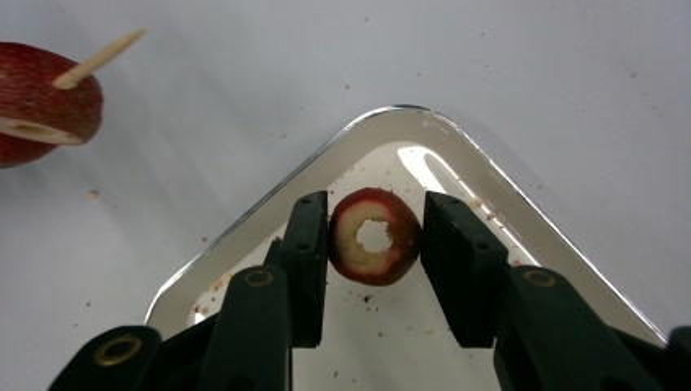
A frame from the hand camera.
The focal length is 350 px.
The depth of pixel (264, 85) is 16.1 cm.
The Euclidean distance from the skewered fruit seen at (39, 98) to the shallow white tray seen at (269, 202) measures 7.3 cm.
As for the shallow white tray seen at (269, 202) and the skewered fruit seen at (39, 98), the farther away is the shallow white tray.
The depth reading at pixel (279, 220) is 14.7 cm.
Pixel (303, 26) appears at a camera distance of 16.2 cm.
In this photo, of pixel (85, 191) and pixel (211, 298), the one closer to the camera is pixel (211, 298).
